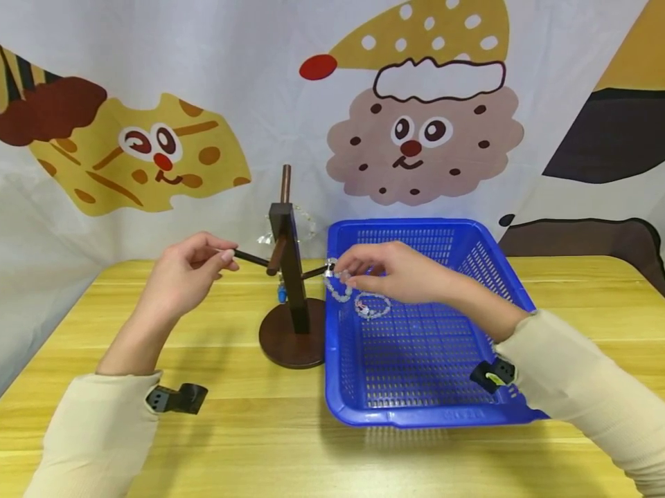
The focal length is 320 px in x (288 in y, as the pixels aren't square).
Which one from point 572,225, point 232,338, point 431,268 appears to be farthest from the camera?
point 572,225

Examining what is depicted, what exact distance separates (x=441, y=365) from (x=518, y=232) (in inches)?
15.43

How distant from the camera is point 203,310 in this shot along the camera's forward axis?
545mm

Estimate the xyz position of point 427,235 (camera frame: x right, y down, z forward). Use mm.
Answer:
(168, -27, 561)

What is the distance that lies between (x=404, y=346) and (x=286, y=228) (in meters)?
0.28

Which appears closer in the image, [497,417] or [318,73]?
[497,417]

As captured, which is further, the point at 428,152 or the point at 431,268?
the point at 428,152

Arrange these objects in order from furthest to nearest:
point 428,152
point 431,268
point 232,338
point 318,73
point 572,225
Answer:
1. point 572,225
2. point 232,338
3. point 428,152
4. point 318,73
5. point 431,268

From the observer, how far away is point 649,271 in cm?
56.9

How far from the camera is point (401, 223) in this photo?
55.3 cm

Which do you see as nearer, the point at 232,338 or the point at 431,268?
the point at 431,268

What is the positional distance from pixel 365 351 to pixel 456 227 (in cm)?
27.9

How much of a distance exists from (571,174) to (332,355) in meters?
0.44

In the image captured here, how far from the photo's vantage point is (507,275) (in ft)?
1.48

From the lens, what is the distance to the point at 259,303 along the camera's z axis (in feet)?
1.82

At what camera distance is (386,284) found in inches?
12.12

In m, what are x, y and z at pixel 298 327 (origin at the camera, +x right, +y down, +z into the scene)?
(-0.049, 0.124, 0.467)

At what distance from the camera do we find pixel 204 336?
506 millimetres

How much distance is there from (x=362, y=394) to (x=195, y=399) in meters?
0.20

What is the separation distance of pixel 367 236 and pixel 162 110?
349 millimetres

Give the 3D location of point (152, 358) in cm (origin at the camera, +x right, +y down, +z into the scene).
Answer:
(-15.3, 10.3, 28.8)

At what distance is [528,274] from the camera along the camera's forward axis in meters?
0.61

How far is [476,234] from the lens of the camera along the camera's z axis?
0.54 metres
